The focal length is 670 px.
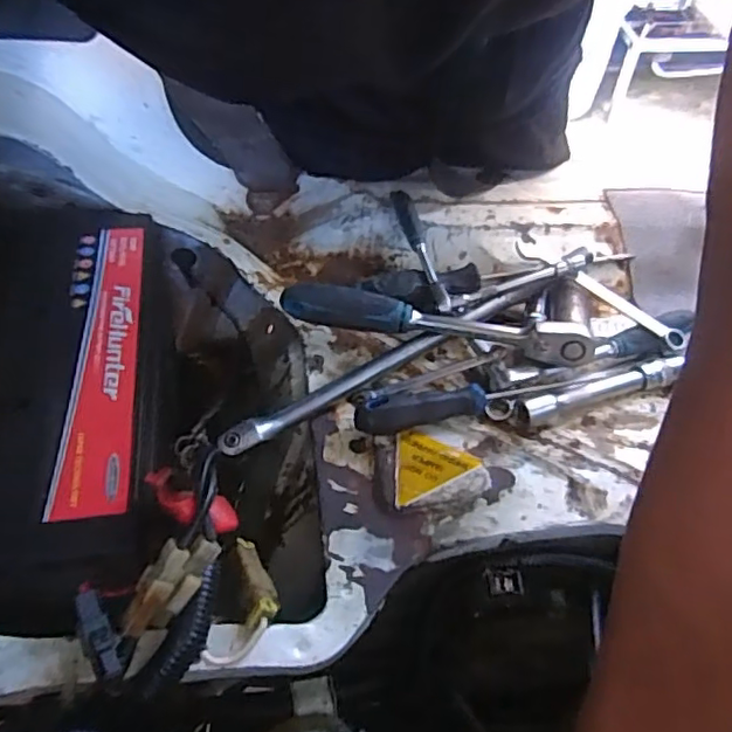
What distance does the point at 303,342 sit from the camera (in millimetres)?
560

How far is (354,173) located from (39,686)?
477 mm

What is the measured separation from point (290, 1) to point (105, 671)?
1.029 ft

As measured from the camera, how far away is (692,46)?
81.74 inches

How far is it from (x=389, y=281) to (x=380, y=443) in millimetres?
151

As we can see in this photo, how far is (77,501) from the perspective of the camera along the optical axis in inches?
14.84

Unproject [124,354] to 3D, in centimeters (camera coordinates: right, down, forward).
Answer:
(-16.2, -0.7, 45.0)

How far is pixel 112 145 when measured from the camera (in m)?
0.568

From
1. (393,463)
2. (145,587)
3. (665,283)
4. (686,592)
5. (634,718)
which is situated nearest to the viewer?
(686,592)

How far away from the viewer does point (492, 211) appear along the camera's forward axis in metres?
0.630

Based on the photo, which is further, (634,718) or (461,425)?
(461,425)

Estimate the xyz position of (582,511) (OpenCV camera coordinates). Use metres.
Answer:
(0.147, 0.099, 0.454)

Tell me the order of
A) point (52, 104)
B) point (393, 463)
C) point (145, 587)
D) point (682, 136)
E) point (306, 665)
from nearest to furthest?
1. point (145, 587)
2. point (306, 665)
3. point (393, 463)
4. point (52, 104)
5. point (682, 136)

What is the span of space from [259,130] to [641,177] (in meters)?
2.150

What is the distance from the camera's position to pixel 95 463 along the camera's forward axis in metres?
0.394

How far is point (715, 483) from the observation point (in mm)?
192

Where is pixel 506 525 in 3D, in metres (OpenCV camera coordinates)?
(0.094, 0.107, 0.449)

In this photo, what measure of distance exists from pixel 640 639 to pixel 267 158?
0.459m

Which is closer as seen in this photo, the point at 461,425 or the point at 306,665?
the point at 306,665

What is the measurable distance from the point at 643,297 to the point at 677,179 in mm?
1944

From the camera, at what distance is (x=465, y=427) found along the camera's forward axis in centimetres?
51.1

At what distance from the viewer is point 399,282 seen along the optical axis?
0.570m

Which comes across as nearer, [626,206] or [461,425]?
[461,425]
